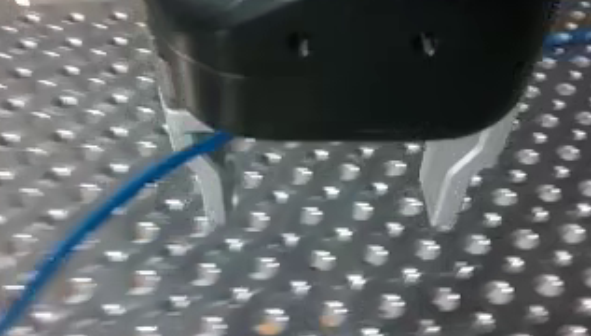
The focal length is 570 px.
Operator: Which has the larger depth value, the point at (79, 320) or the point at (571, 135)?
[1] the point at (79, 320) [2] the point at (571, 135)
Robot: 2
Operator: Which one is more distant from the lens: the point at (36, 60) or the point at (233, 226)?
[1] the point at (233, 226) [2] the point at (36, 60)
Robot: 2
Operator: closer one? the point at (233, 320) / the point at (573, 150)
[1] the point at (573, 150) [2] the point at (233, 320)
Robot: 2
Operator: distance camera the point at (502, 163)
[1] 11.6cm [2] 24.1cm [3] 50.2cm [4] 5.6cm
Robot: 2
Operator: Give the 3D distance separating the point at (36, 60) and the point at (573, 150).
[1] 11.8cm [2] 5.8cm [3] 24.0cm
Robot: 3
